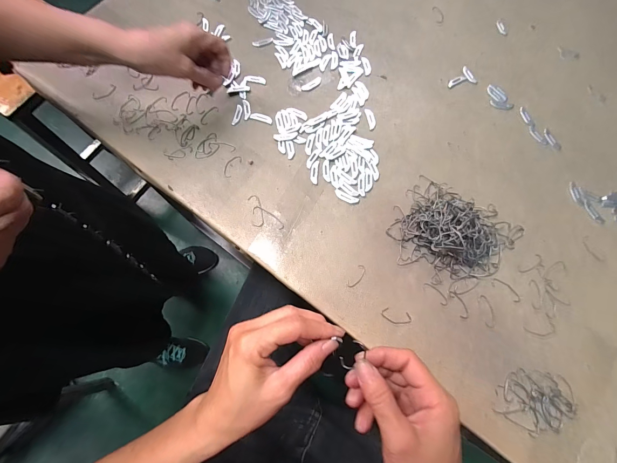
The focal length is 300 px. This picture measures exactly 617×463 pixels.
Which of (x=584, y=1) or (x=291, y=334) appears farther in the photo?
(x=584, y=1)

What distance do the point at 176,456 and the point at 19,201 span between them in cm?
23.6

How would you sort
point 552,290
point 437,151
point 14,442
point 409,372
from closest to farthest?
1. point 409,372
2. point 552,290
3. point 437,151
4. point 14,442

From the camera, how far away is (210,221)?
41.2 cm

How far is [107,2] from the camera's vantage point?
53.1 cm

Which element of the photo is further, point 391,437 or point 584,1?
point 584,1

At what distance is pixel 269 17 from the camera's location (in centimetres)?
52.2

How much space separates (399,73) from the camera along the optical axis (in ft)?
1.599

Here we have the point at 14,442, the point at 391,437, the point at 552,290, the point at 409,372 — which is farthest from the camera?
the point at 14,442

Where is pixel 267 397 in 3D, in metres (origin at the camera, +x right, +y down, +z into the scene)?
(-0.031, 0.126, 0.229)

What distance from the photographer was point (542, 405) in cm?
34.1

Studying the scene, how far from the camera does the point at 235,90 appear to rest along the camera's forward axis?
0.476 m

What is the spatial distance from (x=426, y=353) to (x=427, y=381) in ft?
0.498

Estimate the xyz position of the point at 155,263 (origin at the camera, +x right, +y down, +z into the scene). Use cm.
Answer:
(-38.9, 8.0, 76.9)

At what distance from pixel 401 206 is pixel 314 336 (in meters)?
0.244

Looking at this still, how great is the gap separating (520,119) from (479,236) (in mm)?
213

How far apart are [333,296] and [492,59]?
46.5cm

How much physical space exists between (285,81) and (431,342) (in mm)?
433

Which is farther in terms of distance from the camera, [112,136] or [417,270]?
[112,136]

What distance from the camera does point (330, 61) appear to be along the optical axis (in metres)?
0.494

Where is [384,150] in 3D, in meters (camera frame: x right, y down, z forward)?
(0.111, -0.119, 0.445)

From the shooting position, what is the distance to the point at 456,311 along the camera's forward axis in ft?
1.233

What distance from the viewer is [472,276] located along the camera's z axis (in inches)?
15.25
